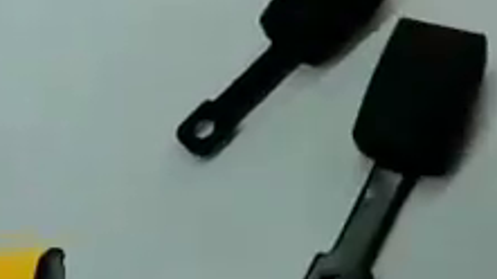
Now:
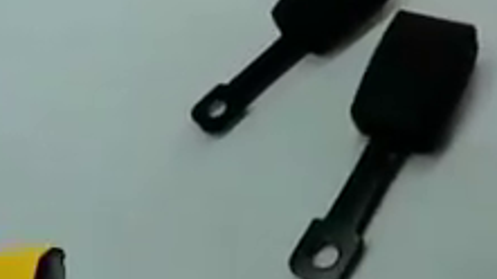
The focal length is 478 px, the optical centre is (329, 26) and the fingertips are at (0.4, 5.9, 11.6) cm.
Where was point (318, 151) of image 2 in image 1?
[317, 176]
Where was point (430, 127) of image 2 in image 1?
[439, 148]
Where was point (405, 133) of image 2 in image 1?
[412, 156]
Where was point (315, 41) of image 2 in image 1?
[309, 51]
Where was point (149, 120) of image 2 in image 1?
[134, 134]
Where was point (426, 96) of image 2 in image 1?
[433, 115]
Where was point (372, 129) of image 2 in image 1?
[376, 152]
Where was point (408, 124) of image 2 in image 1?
[414, 146]
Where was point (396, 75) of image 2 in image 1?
[401, 92]
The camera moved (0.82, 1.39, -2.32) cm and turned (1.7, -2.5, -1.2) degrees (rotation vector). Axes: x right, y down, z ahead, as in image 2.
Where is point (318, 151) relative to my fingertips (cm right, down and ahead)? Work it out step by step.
In image 1: (317, 176)
Lens distortion: small
Without the rotation = (317, 176) rotated by (-1.7, 2.5, 1.2) degrees = (335, 192)
Parallax in y = 192 − 151 = 41 px
Pixels from centre = 192 − 26 = 166 px
Depth = (focal length × move down − pixels from centre × move ahead) ÷ parallax = (478 × 1.39 − 166 × (-2.32)) ÷ 41 = (664.42 − (-385.12)) ÷ 41 = 1049.54 ÷ 41 = 25.6 cm
Right of the camera ≈ -0.6 cm
Down from the camera ≈ 6.9 cm
Offset = (right, down, depth) − fingertips = (-0.6, 6.9, 25.6) − (0.4, 5.9, 11.6) = (-1.0, 1.0, 14.0) cm
Between the fingers? no
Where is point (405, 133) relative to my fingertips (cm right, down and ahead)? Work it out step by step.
In image 1: (412, 156)
Lens distortion: small
Without the rotation = (412, 156) rotated by (-1.7, 2.5, 1.2) degrees = (432, 175)
Parallax in y = 175 − 133 = 42 px
Pixels from centre = 175 − 26 = 149 px
Depth = (focal length × move down − pixels from centre × move ahead) ÷ parallax = (478 × 1.39 − 149 × (-2.32)) ÷ 42 = (664.42 − (-345.68)) ÷ 42 = 1010.1 ÷ 42 = 24.1 cm
Right of the camera ≈ 4.0 cm
Down from the camera ≈ 5.5 cm
Offset = (right, down, depth) − fingertips = (4.0, 5.5, 24.1) − (0.4, 5.9, 11.6) = (3.6, -0.4, 12.5) cm
Between the fingers? no
